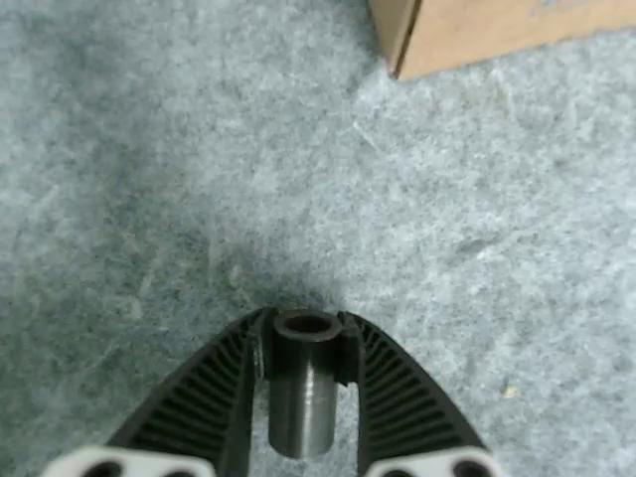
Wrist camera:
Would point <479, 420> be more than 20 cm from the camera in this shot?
no
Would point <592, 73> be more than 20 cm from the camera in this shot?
no
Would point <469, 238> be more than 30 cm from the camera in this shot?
no
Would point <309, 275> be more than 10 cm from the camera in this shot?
yes
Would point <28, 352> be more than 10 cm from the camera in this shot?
yes
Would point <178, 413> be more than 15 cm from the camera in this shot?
no
